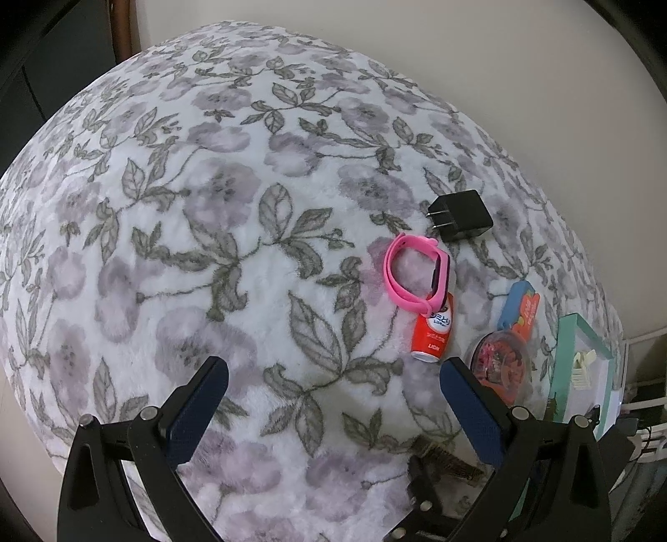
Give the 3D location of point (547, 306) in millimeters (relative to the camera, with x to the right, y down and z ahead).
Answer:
(276, 25, 243)

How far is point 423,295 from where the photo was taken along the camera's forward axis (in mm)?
202

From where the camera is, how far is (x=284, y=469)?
141 millimetres

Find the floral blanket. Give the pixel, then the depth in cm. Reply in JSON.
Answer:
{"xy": [208, 249], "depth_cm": 17.3}

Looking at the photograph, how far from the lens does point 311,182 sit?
20.9 cm

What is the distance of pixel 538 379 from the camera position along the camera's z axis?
0.211m

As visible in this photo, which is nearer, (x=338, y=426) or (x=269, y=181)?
(x=338, y=426)

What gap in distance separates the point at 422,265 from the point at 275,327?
0.431 feet

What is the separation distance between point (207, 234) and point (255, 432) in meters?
0.146

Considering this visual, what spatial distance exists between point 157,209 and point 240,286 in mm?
104

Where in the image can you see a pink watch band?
(417, 271)

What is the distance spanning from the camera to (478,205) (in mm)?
213

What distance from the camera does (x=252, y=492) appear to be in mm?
130

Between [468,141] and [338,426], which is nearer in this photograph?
[338,426]

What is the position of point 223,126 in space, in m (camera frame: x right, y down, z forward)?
(-0.112, -0.165, 0.209)

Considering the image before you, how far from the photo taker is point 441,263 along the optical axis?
17.8cm

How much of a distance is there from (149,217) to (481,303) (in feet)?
1.007

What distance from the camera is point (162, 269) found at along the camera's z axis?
0.160 m

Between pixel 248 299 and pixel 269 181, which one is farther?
pixel 269 181
